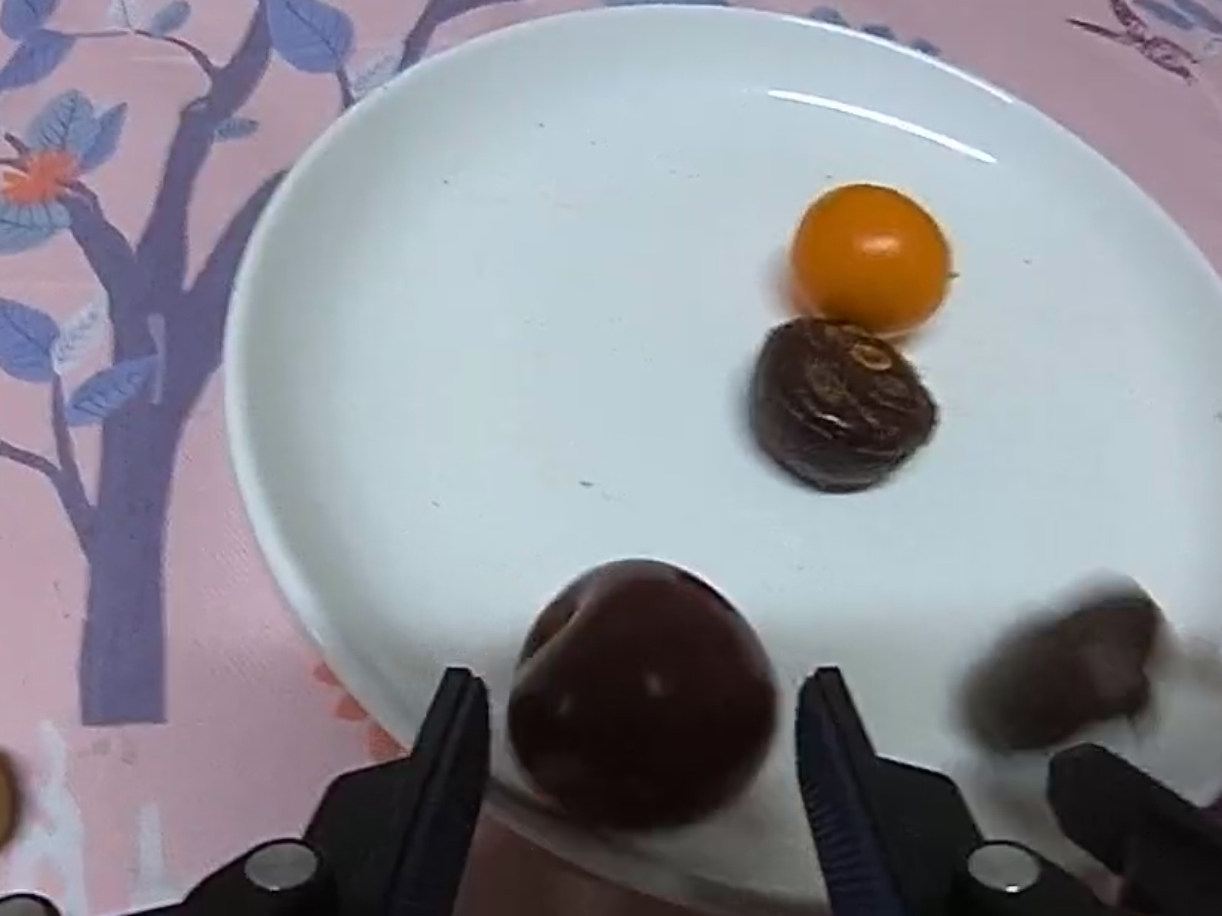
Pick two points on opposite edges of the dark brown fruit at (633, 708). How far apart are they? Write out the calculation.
Real span: about 3.5 cm
Endpoints: (547, 795), (733, 609)
Span in the image = sqrt((733 - 547)^2 + (795 - 609)^2) = 263 px
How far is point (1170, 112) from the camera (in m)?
0.333
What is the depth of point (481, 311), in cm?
21.3
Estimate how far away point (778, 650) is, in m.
0.177
